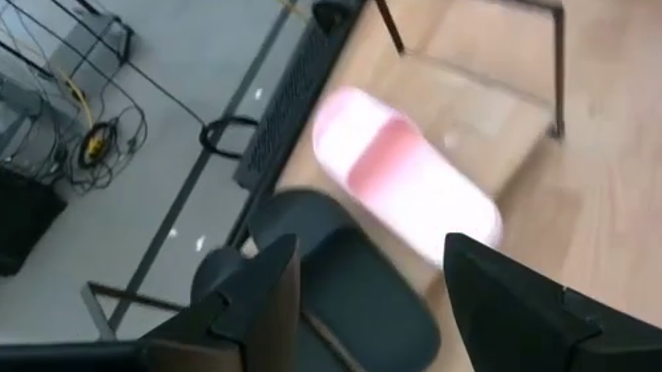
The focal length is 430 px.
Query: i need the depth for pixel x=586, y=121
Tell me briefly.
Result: Somewhere near 44.0 centimetres.
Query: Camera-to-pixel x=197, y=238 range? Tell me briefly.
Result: Around 173.5 centimetres.
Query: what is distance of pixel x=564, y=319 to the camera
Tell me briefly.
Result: Around 6.4 centimetres.
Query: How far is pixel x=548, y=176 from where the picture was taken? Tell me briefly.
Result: Maybe 43.4 centimetres.
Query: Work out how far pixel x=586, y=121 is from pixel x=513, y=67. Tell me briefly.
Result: About 10.8 centimetres.
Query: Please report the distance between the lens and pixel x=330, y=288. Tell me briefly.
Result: Roughly 39.2 centimetres from the viewpoint.
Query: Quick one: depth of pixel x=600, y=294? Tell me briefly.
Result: 37.2 centimetres.
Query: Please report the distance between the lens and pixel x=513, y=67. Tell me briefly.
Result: Roughly 50.2 centimetres.
